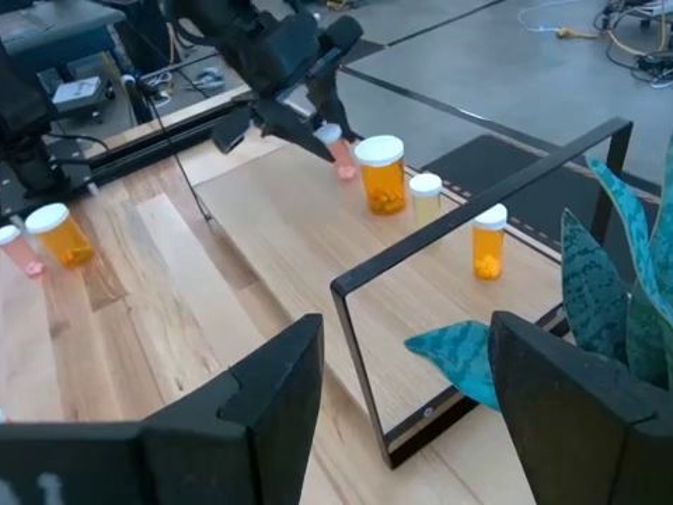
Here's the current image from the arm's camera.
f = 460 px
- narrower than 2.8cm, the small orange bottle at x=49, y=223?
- No.
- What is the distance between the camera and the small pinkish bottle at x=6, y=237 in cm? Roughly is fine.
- About 51cm.
